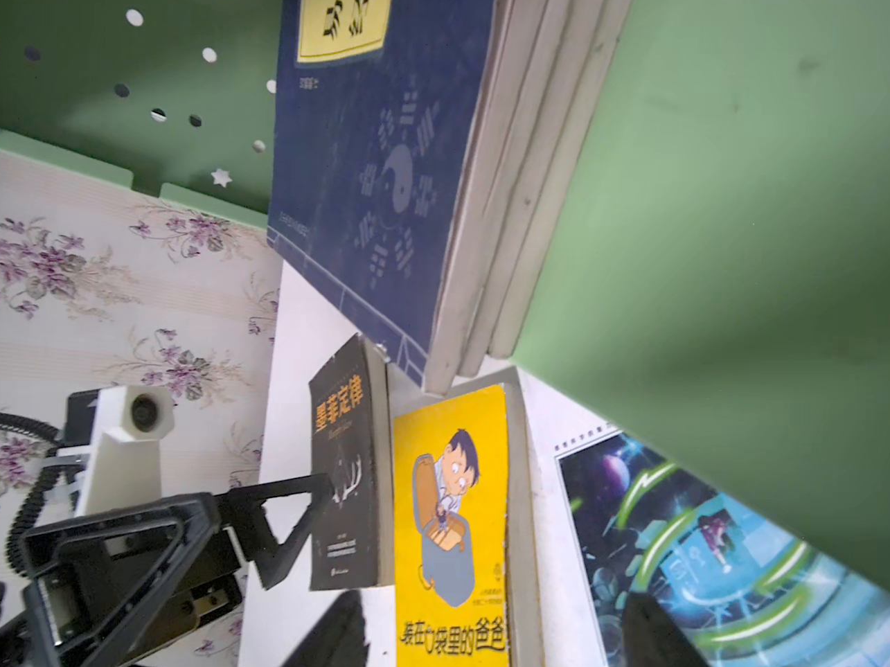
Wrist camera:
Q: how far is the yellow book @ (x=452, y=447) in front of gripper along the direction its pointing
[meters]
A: That'd be 0.207 meters.
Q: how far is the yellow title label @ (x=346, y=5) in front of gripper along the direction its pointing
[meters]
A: That'd be 0.164 meters.
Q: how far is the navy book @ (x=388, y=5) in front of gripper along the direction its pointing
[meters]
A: That'd be 0.126 meters.
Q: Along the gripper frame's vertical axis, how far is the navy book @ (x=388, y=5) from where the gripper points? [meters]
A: For the arm to point straight at the navy book @ (x=388, y=5), its up/down shift in the gripper frame is 0.114 meters up.
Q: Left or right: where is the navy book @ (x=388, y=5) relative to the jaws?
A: Confirmed: left.
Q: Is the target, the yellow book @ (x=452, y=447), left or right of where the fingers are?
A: Pretty sure it's left.
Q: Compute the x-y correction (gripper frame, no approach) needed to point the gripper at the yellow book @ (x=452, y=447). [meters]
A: It's 0.021 meters to the left and 0.121 meters down in the gripper's frame.
